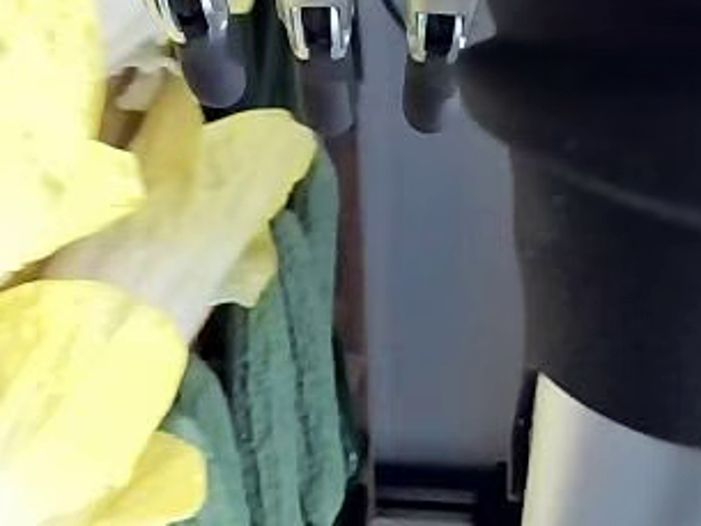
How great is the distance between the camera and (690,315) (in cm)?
6.9

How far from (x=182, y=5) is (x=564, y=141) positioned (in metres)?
0.109

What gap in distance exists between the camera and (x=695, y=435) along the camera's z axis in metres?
0.079

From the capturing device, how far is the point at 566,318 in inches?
3.10

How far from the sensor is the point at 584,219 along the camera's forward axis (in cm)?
6.9

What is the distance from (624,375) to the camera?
0.078 m

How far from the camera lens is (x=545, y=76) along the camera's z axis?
63 millimetres

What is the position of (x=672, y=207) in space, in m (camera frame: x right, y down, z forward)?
(0.030, -0.005, 0.061)

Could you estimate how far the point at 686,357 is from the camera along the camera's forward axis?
2.85 inches

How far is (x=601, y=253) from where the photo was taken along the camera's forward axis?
0.230ft

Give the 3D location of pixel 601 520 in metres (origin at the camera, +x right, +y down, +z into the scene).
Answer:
(0.034, 0.035, 0.094)

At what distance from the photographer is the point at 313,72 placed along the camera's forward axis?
18.5 cm

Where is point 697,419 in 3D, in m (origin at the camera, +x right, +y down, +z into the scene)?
(0.040, 0.018, 0.077)
